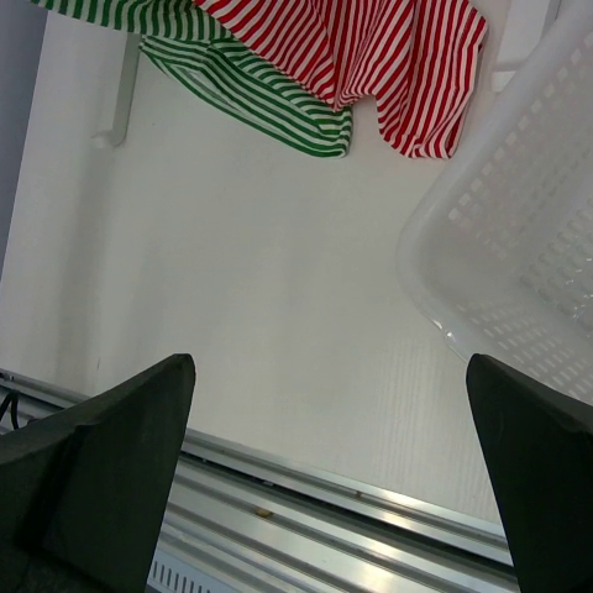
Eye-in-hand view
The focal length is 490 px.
To grasp the green cloth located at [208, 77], the jaws have to slide left.
Relative to my fingers, the basket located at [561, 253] is on my right.
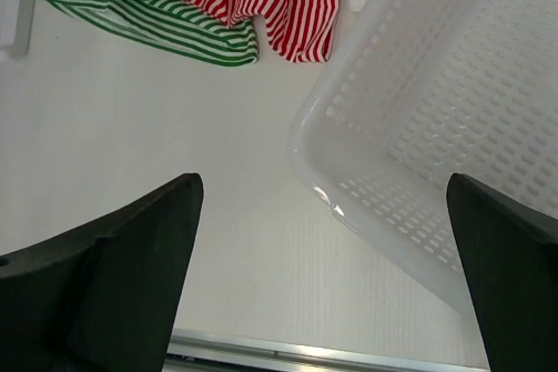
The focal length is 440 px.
To grasp the basket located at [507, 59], the jaws have to slide right.
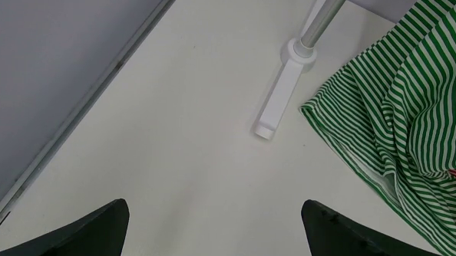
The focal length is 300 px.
To grasp the green cloth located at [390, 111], the jaws have to slide right.
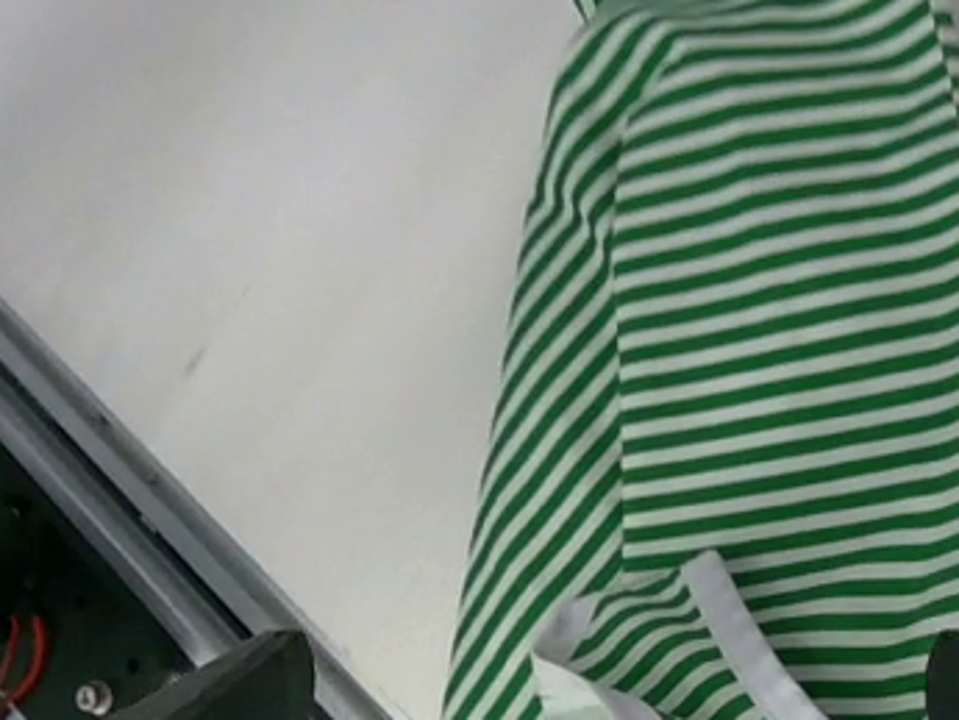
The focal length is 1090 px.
To grasp the green cloth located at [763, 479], the jaws have to slide right.
